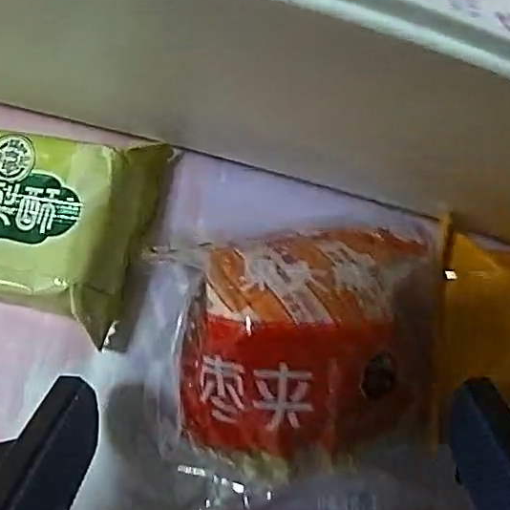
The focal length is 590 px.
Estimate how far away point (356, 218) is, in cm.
14.2
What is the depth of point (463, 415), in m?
0.10
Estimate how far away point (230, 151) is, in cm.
12.8
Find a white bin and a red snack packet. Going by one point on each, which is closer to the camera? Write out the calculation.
White bin: at (144, 30), depth ≈ 7.5 cm
Red snack packet: at (304, 357), depth ≈ 10.4 cm
Compare the depths: 7.5 < 10.4
Answer: white bin
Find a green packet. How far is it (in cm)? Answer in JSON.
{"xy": [28, 220], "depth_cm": 11.7}
